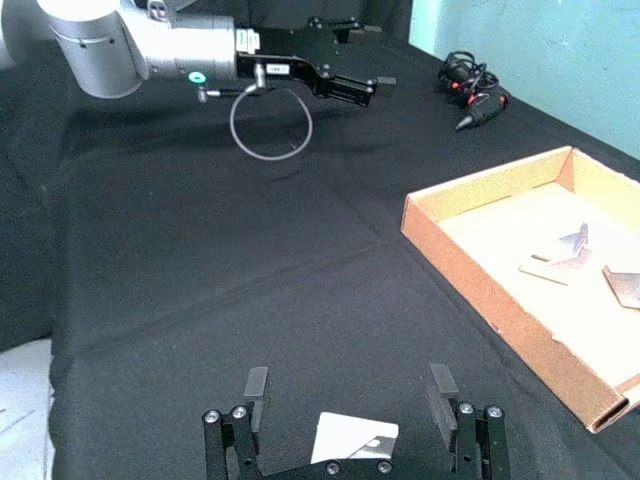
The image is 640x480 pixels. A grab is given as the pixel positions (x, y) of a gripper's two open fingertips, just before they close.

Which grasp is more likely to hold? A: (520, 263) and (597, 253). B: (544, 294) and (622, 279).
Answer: A

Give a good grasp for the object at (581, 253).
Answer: [[556, 235], [574, 282]]

